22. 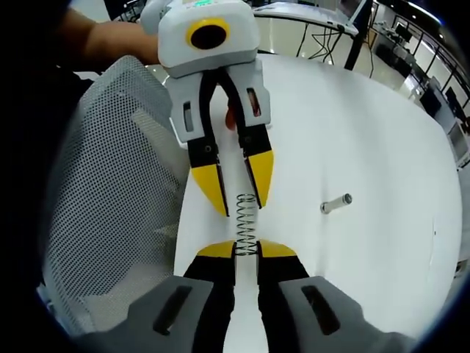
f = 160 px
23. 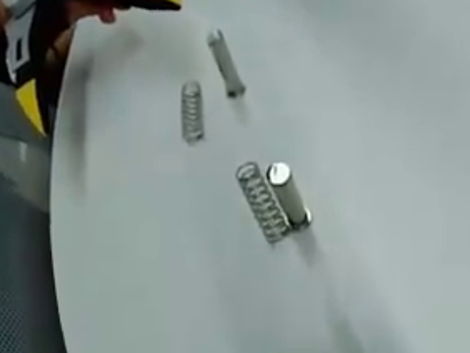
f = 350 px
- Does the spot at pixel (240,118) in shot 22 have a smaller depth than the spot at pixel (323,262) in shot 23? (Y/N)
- Y
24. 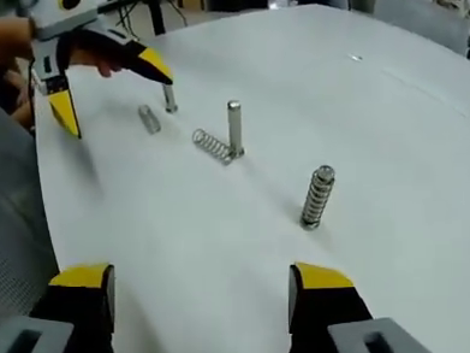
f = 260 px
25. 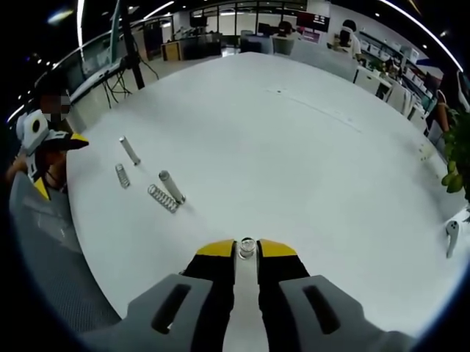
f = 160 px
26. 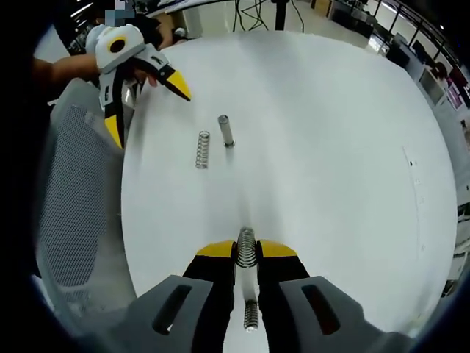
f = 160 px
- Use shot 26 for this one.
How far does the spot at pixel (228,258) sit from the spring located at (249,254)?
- 1.2 in
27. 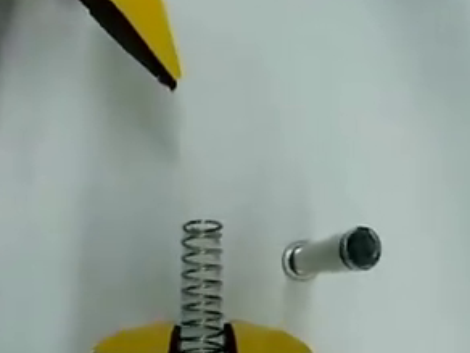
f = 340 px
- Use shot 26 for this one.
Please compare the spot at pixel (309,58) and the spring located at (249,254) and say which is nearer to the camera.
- the spring located at (249,254)
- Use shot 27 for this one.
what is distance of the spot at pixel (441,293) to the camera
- 5.4 in
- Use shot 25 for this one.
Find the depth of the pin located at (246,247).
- 4.6 in
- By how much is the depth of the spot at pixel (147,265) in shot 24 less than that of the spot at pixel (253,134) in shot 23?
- 3.0 in
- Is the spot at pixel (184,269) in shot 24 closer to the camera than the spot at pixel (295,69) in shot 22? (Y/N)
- Y
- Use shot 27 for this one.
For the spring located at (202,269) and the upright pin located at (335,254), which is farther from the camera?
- the spring
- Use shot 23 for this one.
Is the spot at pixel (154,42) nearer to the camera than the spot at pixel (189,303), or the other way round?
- the spot at pixel (189,303)
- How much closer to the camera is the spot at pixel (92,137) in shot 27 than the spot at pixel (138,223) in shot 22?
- 1.3 in
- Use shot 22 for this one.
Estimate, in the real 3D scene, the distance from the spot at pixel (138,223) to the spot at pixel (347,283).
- 12.2 in
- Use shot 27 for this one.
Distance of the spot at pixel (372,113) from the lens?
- 6.4 in
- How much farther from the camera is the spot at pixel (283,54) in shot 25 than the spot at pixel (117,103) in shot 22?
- 60.8 in
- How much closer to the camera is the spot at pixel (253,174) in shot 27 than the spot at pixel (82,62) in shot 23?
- 10.0 in
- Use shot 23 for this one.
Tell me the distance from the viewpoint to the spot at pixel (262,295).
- 7.6 in
